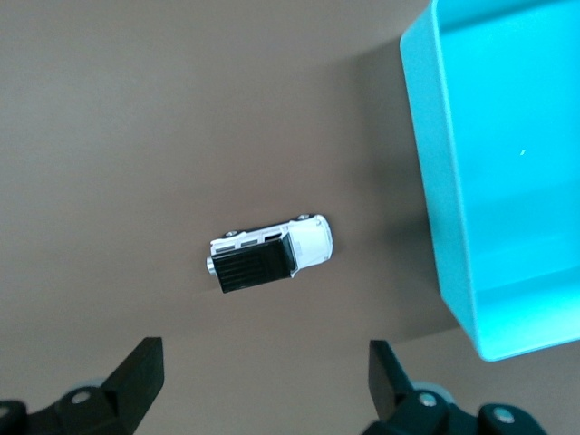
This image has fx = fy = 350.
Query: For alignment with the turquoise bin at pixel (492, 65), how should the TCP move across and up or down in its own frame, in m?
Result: Move 0.216 m right and 0.192 m up.
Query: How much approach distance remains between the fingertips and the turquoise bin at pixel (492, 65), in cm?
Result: 20.9 cm in the pointing direction.
